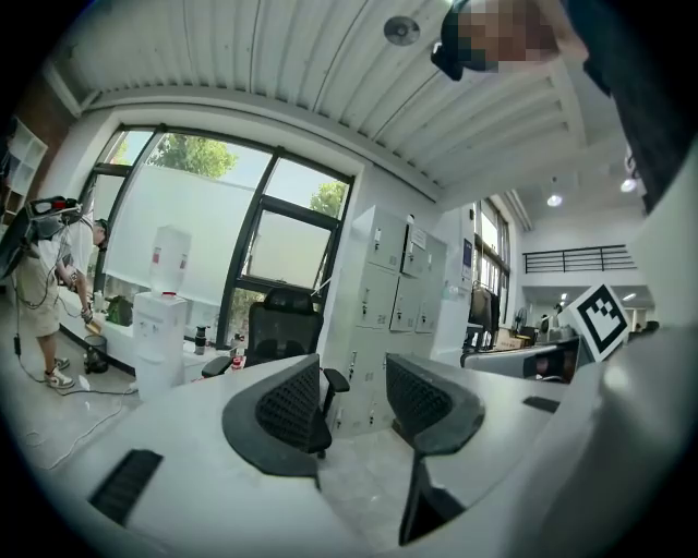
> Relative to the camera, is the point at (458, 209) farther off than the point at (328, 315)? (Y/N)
Y.
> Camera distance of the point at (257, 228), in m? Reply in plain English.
Along the camera's viewing axis, the point at (257, 228) is 1.54 m out.
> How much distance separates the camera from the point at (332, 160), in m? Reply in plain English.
The distance from the camera to the point at (332, 160) is 1.65 m.
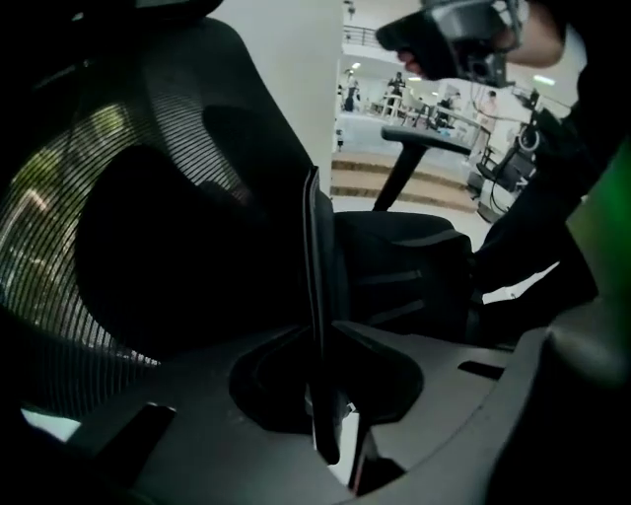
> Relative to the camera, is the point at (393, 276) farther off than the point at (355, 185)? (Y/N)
N.
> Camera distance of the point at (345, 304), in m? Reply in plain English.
Along the camera's viewing axis, the point at (345, 304) is 0.30 m out.
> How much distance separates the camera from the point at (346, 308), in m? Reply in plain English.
The distance from the camera to the point at (346, 308) is 0.29 m.
